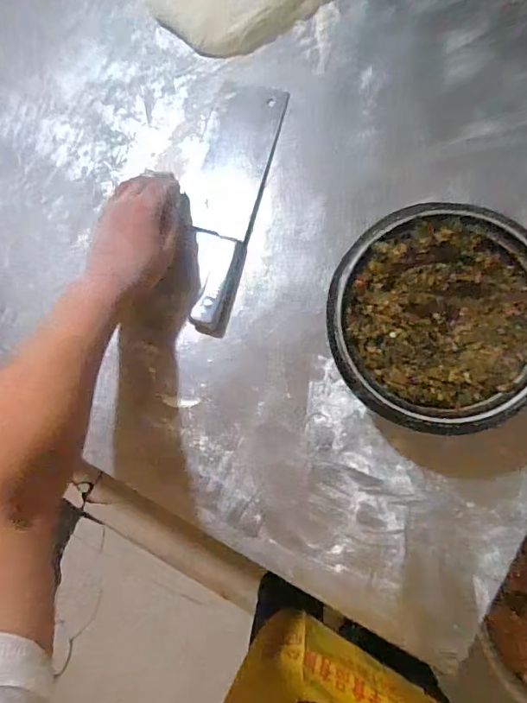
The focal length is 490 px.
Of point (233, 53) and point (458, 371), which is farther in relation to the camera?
point (233, 53)

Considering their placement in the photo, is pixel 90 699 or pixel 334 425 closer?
pixel 334 425

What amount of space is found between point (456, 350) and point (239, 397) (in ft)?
0.712

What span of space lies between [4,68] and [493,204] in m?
0.591

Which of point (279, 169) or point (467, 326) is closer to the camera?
point (467, 326)

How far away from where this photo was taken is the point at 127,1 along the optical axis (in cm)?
57.1

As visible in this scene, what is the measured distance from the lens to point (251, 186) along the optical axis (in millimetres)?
529

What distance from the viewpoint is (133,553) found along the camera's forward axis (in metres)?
1.318

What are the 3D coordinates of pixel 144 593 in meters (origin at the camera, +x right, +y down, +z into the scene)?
(-0.316, 0.645, 1.298)

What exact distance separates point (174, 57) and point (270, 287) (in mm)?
292

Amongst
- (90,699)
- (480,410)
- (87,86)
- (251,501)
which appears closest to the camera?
(480,410)

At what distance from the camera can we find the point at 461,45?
52.3cm

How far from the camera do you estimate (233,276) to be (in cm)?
51.9

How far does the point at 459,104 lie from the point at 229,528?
50.6 centimetres

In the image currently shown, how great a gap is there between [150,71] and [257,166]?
0.176 m

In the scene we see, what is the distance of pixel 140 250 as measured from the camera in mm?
456

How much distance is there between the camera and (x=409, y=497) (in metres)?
0.485

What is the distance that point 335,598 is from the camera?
1.576ft

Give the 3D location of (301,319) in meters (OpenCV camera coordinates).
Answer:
(0.040, -0.033, 0.513)

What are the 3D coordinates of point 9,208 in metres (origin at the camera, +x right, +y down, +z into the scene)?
(-0.296, -0.167, 0.570)

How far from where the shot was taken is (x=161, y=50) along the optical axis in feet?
1.838

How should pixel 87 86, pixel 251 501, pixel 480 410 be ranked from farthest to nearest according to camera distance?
pixel 87 86 → pixel 251 501 → pixel 480 410

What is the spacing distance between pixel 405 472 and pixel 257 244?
11.05 inches
